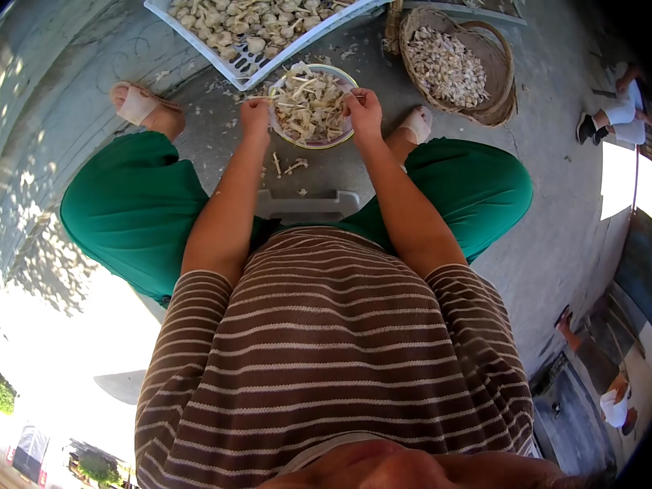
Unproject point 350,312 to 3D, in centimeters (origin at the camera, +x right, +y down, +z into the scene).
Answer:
(2.3, 6.3, 22.7)

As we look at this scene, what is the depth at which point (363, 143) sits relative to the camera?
1.328 feet

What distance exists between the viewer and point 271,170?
28.77 inches

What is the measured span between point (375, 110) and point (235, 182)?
0.28 meters

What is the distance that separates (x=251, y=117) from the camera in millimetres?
398

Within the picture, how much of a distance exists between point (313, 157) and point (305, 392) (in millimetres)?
701

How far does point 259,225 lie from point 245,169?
0.12 m

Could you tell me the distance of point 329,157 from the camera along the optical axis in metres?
0.77

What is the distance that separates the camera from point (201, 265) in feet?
0.97

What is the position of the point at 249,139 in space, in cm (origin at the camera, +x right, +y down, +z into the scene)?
(-12.2, -17.3, 37.4)

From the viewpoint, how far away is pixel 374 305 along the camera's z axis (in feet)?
0.73

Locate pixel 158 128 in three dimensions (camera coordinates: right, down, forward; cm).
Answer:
(-38.9, -28.6, 45.5)

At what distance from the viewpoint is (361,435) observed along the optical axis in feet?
0.48

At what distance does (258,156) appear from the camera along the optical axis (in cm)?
38.5

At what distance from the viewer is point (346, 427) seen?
15.7cm

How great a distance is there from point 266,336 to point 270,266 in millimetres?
92

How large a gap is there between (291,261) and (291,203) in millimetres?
454

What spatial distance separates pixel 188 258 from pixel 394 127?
0.70 metres
